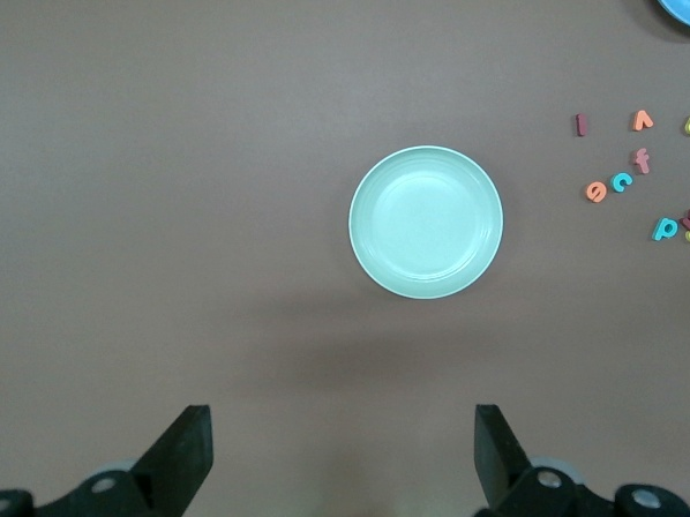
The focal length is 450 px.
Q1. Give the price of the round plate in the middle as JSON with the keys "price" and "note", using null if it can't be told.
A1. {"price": null, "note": "The price can't be told from the photo."}

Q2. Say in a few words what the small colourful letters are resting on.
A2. The grey-brown surface

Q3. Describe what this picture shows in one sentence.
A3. A mint-green round plate sits on a plain grey-brown surface with small colourful letters to its right, a blue object cut off at the top right corner, and two dark gripper fingers at the bottom.

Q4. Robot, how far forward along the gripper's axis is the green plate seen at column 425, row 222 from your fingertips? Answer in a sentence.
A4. The approach-axis offset between the TCP and the green plate seen at column 425, row 222 is 43.2 cm.

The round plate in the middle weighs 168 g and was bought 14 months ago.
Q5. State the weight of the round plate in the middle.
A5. The plate weighs 168 g.

